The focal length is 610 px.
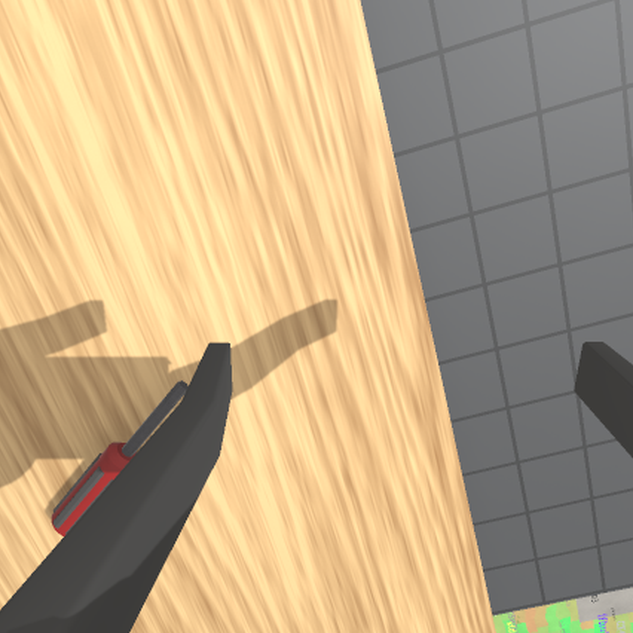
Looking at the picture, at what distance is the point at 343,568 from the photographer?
1.003ft

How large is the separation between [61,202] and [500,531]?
0.250m

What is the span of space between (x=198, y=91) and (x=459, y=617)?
0.285 meters

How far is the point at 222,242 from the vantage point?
0.776ft

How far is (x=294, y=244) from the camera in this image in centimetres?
23.8

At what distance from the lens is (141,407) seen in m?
0.265

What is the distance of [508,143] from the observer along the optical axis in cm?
22.8

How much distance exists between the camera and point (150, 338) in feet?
0.827

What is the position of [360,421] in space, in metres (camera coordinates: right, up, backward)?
(0.019, -0.046, -0.272)

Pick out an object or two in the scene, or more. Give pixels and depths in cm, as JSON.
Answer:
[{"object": "screwdriver", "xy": [109, 465], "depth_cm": 25.8}]

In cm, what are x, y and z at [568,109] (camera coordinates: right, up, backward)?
(9.2, 7.6, -22.4)

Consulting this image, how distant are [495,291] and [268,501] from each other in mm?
142

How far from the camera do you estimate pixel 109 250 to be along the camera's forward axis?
0.775 ft

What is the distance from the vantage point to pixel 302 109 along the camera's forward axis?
8.57 inches
